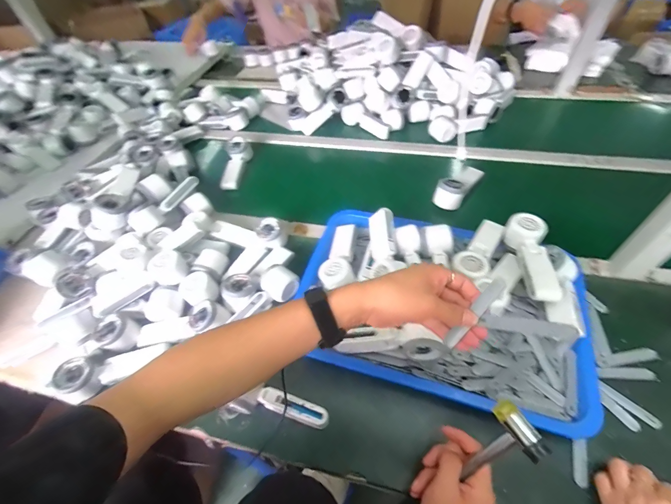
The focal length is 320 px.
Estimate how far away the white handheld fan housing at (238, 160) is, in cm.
88.2
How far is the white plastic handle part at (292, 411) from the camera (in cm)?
45.5
